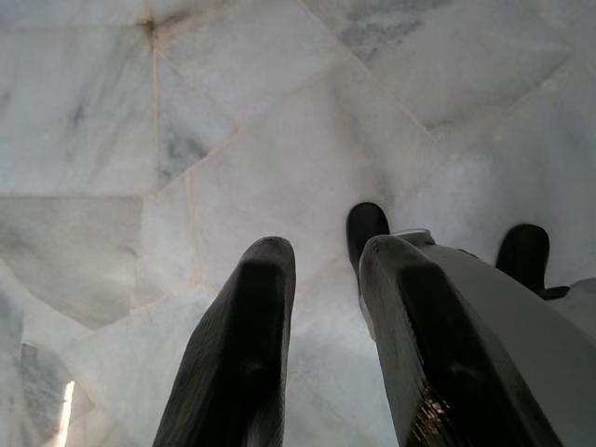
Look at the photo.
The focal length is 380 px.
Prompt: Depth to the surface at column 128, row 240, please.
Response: 707mm

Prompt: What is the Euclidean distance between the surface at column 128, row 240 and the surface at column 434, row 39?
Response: 647mm

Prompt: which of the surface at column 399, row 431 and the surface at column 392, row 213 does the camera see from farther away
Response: The surface at column 392, row 213

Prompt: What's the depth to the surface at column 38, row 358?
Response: 745mm

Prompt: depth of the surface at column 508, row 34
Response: 614mm

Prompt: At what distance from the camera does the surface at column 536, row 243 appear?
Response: 595mm

